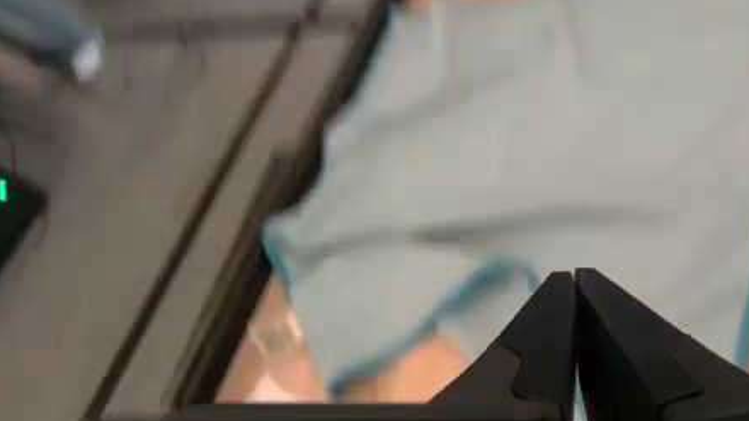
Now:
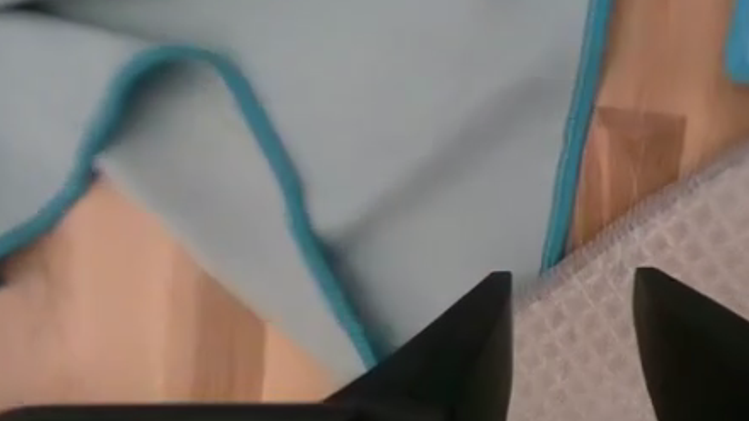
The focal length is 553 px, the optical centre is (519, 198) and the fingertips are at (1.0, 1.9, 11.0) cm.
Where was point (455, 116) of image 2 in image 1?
[670, 311]
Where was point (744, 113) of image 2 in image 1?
out of view
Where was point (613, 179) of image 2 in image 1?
out of view
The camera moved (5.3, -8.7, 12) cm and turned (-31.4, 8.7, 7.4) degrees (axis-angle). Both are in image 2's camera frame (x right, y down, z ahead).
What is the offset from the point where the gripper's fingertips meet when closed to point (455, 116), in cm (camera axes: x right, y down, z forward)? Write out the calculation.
In image 1: (670, 311)
Lens distortion: small
Without the rotation = (670, 311) rotated by (31.4, -8.7, -7.4) degrees = (579, -16)
Disparity in y = -16 - 116 = -132 px
Pixels from centre = -16 - 198 = -214 px
Depth = (focal length * move down - pixels from centre * move ahead) / disparity = (553 * (-8.7) - (-214) * 12) / (-132) = (-4811.1 - (-2568)) / (-132) = -2243.1 / (-132) = 17.0 cm
Right of the camera = (x - centre x) * depth / focal length = (455 - 519) * 17.0 / 553 = -2.0 cm
Down from the camera = (y - centre y) * depth / focal length = (116 - 198) * 17.0 / 553 = -2.5 cm
From the fingertips = (right, down, depth) - fingertips = (-2.0, -2.5, 17.0) - (1.0, 1.9, 11.0) = (-3.0, -4.4, 6.0) cm
Is that point where the fingertips would close? no
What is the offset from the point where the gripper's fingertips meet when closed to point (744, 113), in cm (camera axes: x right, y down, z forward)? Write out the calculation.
In image 1: out of view, so can't triangulate
Depth ~ 15.1 cm
Right of the camera = (x - centre x) * depth / focal length = (744 - 519) * 15.1 / 553 = 6.1 cm
Down from the camera = (y - centre y) * depth / focal length = (113 - 198) * 15.1 / 553 = -2.3 cm
From the fingertips = (right, down, depth) - fingertips = (6.1, -2.3, 15.1) - (1.0, 1.9, 11.0) = (5.1, -4.2, 4.1) cm
Is that point where the fingertips would close? no
